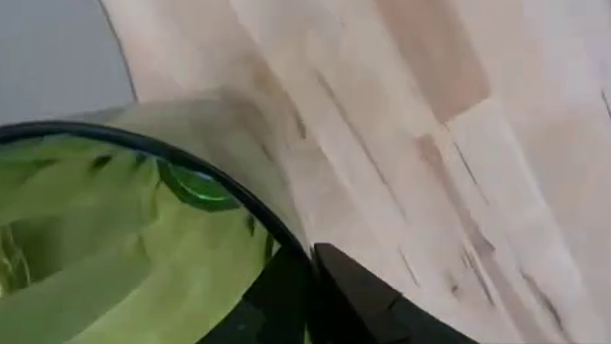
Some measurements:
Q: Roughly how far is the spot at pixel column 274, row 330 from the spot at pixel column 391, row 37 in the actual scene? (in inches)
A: 7.2
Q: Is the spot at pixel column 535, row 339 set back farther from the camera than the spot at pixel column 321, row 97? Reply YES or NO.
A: YES
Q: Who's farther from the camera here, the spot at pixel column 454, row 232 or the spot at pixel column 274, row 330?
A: spot at pixel column 454, row 232
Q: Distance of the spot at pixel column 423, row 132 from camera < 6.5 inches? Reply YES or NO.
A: NO
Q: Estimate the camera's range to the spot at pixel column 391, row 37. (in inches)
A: 8.5
